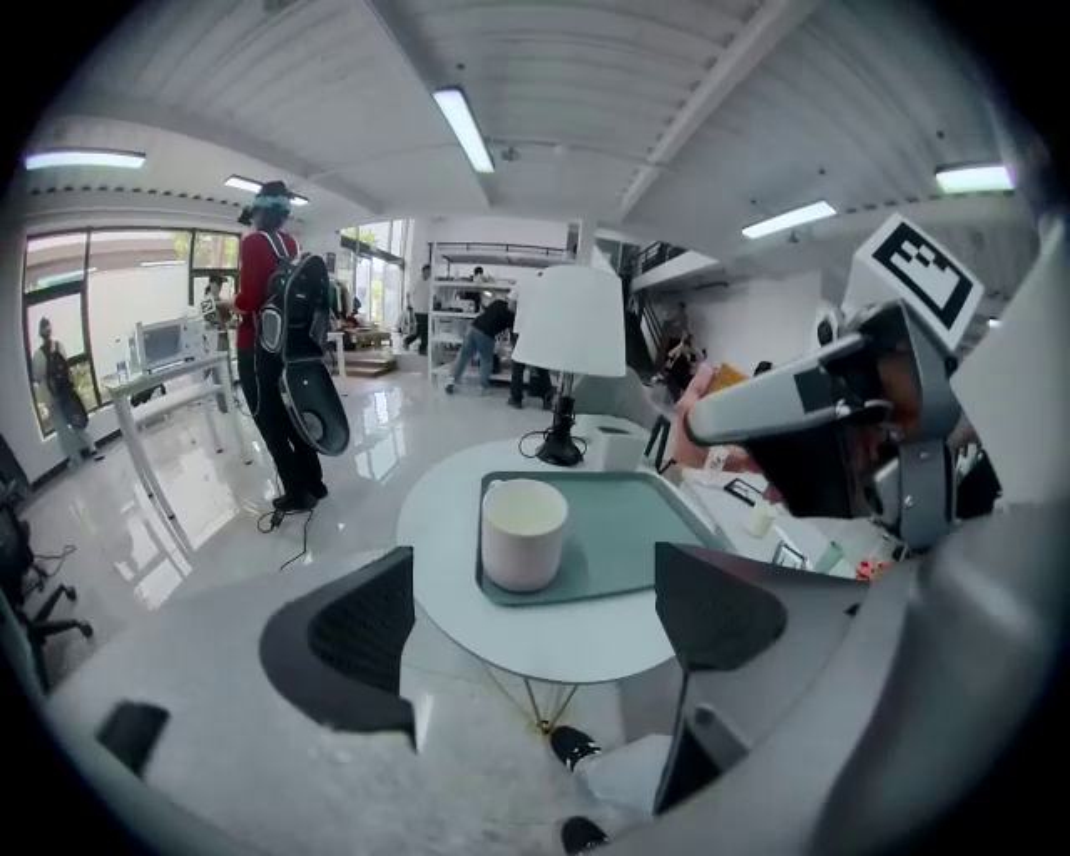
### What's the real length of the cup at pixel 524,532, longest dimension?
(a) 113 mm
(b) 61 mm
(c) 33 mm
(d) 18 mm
(a) 113 mm

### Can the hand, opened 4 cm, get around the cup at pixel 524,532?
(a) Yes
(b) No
(b) No

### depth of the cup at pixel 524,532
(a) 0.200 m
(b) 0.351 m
(a) 0.200 m

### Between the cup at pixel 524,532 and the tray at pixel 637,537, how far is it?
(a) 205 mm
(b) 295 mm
(a) 205 mm

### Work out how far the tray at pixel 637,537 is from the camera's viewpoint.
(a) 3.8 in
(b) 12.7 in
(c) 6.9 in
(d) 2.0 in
(b) 12.7 in

